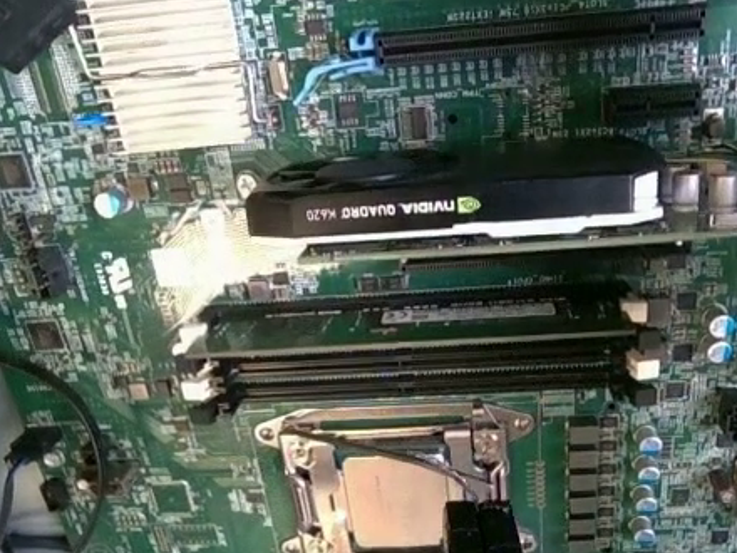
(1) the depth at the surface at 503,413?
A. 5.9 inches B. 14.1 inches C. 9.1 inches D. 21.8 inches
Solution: C
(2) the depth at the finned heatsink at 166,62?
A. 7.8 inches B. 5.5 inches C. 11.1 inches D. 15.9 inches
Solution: A
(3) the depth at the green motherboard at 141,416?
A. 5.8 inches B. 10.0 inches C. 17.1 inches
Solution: B
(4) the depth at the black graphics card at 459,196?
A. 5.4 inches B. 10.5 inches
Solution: A
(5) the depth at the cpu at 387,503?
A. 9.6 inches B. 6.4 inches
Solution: A
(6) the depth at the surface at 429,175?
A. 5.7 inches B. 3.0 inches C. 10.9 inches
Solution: A
